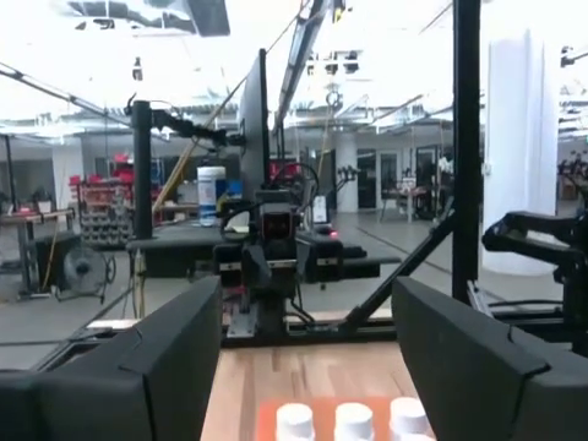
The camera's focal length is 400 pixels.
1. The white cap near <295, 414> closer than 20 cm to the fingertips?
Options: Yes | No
No
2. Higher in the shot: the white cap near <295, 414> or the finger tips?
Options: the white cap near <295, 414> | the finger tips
the finger tips
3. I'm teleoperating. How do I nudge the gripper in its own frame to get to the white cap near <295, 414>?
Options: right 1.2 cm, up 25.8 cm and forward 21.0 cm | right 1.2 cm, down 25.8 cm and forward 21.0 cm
right 1.2 cm, down 25.8 cm and forward 21.0 cm
